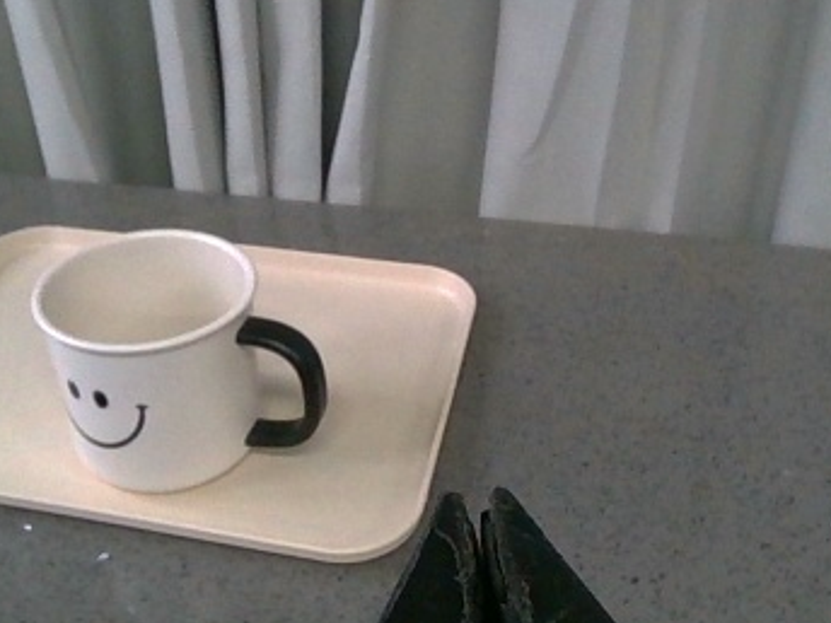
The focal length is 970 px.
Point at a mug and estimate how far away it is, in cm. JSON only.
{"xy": [143, 317], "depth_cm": 46.3}
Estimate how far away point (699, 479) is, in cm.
44.1
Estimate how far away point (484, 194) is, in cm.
64.5
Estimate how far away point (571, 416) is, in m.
0.480
